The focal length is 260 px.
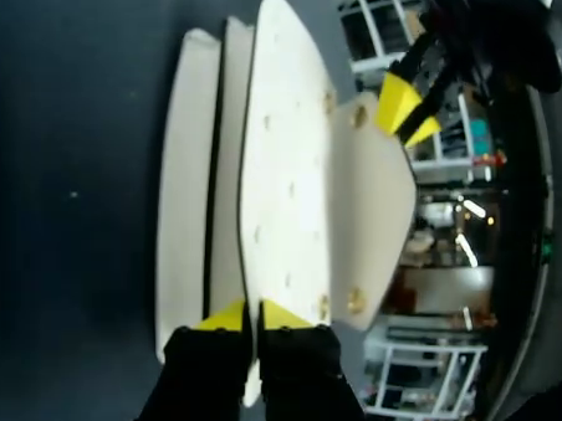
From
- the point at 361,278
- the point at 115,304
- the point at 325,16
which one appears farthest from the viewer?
the point at 325,16

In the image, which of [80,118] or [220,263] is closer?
[80,118]

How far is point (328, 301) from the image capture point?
183mm

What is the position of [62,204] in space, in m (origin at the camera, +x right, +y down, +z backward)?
(-0.086, -0.002, -0.078)

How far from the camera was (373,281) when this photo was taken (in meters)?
0.17

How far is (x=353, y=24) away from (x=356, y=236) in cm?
408.3

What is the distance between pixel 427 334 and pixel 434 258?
5.950ft

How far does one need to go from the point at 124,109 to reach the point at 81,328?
0.10 m

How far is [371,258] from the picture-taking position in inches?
6.80

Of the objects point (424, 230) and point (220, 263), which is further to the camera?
point (424, 230)

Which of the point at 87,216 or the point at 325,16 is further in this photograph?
the point at 325,16

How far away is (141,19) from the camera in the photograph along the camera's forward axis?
0.10 meters

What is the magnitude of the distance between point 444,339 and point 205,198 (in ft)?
10.91

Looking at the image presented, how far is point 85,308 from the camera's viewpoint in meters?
0.08

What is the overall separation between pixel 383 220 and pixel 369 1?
4.15 metres

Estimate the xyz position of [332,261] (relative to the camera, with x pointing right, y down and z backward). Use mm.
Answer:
(38, 37, -188)

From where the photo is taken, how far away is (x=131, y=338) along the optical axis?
0.10m

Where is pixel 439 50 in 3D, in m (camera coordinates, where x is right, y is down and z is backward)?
(0.118, -0.111, -0.138)

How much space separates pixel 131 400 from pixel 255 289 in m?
0.09

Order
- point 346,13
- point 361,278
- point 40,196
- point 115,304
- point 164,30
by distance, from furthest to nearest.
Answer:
point 346,13 > point 361,278 > point 164,30 > point 115,304 > point 40,196

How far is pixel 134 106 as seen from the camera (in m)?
0.11

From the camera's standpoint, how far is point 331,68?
1.207ft

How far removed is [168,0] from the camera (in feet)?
0.38
